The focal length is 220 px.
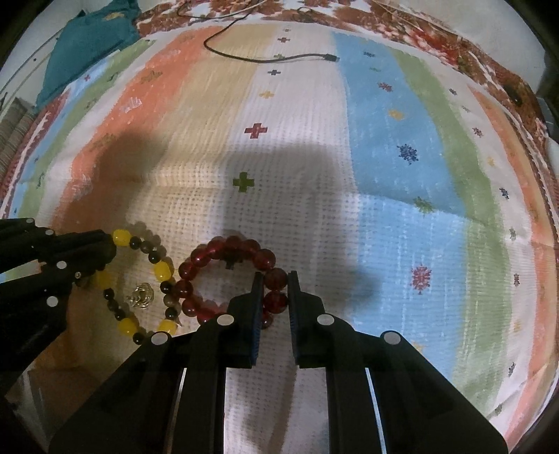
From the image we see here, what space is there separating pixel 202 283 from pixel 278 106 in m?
0.17

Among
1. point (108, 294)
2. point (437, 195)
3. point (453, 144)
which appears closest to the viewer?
point (108, 294)

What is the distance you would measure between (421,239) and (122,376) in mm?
191

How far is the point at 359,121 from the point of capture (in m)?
0.18

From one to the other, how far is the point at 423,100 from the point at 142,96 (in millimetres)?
388

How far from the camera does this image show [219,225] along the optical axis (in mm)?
147

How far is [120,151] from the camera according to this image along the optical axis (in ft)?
0.57

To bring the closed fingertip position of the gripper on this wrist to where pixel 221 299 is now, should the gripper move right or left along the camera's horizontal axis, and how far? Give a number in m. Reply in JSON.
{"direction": "left", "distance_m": 0.038}

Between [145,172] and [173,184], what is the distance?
1.47 inches

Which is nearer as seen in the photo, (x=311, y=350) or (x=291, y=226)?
(x=311, y=350)

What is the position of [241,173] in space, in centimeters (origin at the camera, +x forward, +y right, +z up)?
(15.9, -2.8, 4.2)

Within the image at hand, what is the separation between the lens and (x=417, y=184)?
0.512 feet

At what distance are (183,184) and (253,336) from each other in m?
0.13

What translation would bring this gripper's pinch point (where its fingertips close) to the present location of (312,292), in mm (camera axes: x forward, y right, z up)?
(1, 20, -4)

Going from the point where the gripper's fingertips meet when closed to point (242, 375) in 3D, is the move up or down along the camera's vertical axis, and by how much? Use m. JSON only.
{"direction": "down", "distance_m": 0.058}

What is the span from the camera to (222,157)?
165mm

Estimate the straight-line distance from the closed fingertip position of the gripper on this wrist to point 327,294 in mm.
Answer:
30

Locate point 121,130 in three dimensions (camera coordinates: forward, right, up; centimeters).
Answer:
(18.4, -18.8, 11.7)

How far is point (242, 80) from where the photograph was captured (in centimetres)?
20.6

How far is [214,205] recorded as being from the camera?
0.15 meters

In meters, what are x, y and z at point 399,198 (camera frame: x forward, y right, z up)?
(0.150, 0.095, 0.024)

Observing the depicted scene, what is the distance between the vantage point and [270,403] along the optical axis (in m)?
0.10

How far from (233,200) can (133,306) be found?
4.42 inches

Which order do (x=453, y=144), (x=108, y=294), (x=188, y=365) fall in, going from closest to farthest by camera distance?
(x=188, y=365)
(x=108, y=294)
(x=453, y=144)

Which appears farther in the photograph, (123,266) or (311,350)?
(123,266)

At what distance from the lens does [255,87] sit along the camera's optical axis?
0.655 feet

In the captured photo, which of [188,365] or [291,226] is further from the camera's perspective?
[291,226]
